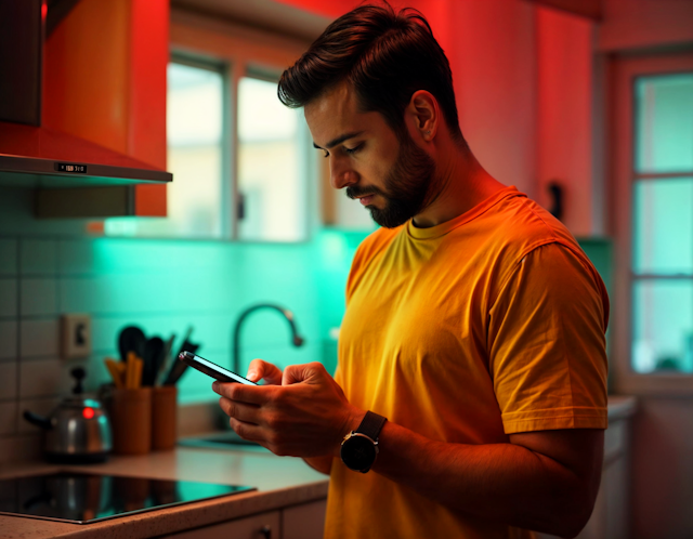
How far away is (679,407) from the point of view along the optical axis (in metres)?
2.99

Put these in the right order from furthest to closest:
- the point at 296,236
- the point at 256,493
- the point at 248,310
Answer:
1. the point at 296,236
2. the point at 248,310
3. the point at 256,493

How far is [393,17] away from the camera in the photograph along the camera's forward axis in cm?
125

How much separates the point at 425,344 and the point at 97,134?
3.47ft

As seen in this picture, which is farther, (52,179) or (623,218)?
(623,218)

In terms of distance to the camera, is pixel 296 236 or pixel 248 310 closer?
pixel 248 310

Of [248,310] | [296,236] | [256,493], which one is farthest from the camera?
[296,236]

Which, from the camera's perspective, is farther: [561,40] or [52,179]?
[561,40]

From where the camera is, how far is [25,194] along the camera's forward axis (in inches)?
76.3

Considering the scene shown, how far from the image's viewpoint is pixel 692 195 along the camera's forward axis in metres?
3.03

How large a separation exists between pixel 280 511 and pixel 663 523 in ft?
6.40

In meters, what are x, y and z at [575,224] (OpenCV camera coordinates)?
(0.84, -0.16, 2.90)

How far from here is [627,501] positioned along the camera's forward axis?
116 inches

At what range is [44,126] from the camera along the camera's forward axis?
1.86 m

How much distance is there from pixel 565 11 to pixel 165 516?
132cm

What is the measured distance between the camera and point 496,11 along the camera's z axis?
8.52 feet

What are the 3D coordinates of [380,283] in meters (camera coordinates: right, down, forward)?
(0.06, 0.02, 1.33)

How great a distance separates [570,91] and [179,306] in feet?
5.34

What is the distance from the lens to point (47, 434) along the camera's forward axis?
1920 mm

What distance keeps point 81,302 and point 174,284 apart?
358 millimetres

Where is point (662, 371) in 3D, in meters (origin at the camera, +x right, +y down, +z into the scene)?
(1.22, 0.40, 3.06)

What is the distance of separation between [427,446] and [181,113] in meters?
1.66

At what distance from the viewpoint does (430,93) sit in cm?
122
